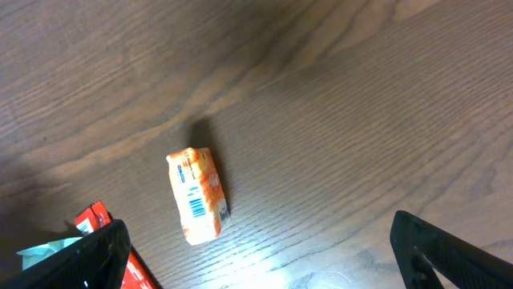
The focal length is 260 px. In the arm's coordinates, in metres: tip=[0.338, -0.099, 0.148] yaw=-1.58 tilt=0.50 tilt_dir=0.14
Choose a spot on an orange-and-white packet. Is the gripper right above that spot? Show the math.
Orange-and-white packet: pixel (198, 193)
Spot straight below the gripper: (268, 189)
Error right in the image ≈ -0.054 m
Error up in the image ≈ 0.003 m
Image right, in the arm's axes = (cos(yaw), sin(yaw)) = (cos(-1.58), sin(-1.58)) = (-0.009, -1.000)
Image up, in the arm's axes = (-sin(yaw), cos(yaw)) = (1.000, -0.009)
Move = error right * image right + error up * image up = -0.054 * (-0.009, -1.000) + 0.003 * (1.000, -0.009) = (0.003, 0.054) m
Target = tip + move = (0.338, -0.099) + (0.003, 0.054) = (0.341, -0.045) m
Length of the move = sqrt(0.003^2 + 0.054^2) = 0.054 m
Lined up (within 0.02 m)? 0.054 >= 0.02, so no
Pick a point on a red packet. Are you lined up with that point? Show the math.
Red packet: pixel (93, 219)
Spot straight below the gripper: (268, 189)
Error right in the image ≈ -0.181 m
Error up in the image ≈ -0.035 m
Image right, in the arm's axes = (cos(yaw), sin(yaw)) = (cos(-1.58), sin(-1.58)) = (-0.009, -1.000)
Image up, in the arm's axes = (-sin(yaw), cos(yaw)) = (1.000, -0.009)
Move = error right * image right + error up * image up = -0.181 * (-0.009, -1.000) + (-0.035) * (1.000, -0.009) = (-0.033, 0.181) m
Target = tip + move = (0.338, -0.099) + (-0.033, 0.181) = (0.305, 0.082) m
Length of the move = sqrt((-0.033)^2 + 0.181^2) = 0.184 m
Lined up (within 0.02 m)? 0.184 >= 0.02, so no
